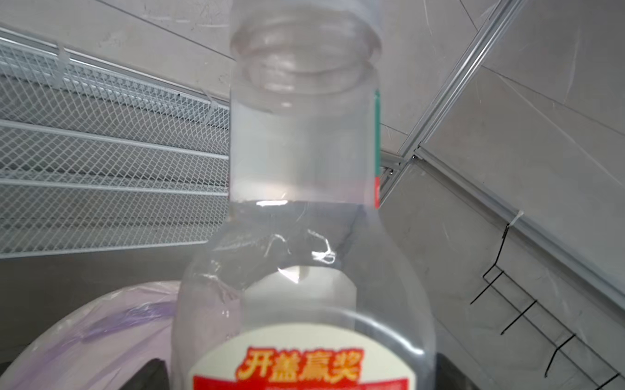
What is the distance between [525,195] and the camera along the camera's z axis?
0.680m

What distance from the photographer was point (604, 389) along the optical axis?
594mm

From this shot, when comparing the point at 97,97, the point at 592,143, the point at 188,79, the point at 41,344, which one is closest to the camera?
the point at 41,344

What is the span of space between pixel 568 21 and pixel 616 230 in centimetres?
38.8

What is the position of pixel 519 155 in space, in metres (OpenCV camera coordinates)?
(0.437, -0.079, 0.689)

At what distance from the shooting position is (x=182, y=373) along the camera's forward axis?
0.073m

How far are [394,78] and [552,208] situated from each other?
0.400m

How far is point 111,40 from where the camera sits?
29.9cm

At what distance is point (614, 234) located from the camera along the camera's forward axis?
1.958 feet

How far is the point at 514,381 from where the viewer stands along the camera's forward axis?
26.67 inches

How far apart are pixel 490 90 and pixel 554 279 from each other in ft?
1.290

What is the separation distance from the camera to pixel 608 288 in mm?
590

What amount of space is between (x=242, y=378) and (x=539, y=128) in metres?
0.789

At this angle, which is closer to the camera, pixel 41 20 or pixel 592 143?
pixel 41 20

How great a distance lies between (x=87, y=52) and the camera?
0.290 m

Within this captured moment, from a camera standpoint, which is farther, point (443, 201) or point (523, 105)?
point (443, 201)

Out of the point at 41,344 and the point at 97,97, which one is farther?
the point at 97,97

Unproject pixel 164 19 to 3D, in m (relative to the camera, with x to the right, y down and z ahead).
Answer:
(-0.154, -0.170, 0.316)

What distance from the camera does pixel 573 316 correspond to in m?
0.623

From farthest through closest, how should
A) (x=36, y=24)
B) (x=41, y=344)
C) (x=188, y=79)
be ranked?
(x=188, y=79) > (x=36, y=24) > (x=41, y=344)

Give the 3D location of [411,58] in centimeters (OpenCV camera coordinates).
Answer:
(18.7, -24.4, 61.3)

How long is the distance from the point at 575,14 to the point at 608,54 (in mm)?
99

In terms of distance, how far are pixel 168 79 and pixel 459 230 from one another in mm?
682
